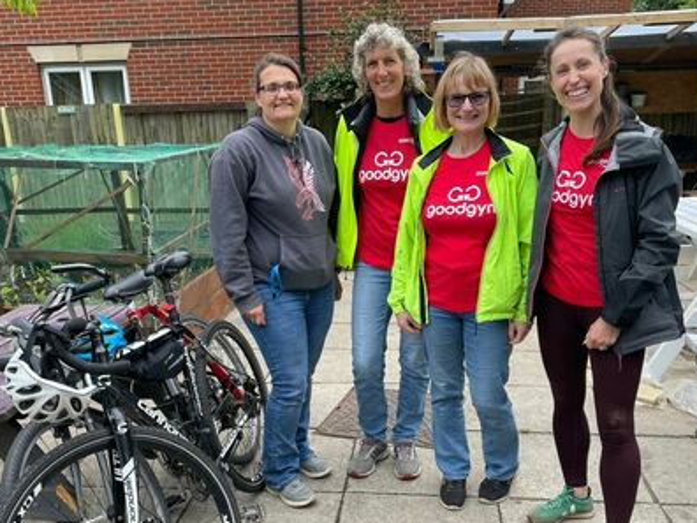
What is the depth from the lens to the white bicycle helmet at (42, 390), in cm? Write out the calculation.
Edge pixels: (7, 362), (101, 409)
Physical span across the line of sight: about 31.2 cm
Span in pixels = sqrt((101 - 7)^2 + (409 - 362)^2) = 105 px
Focal length: about 740 px
Depth = focal length * physical span / span in pixels = 740 * 31.2 / 105 = 219.9 cm
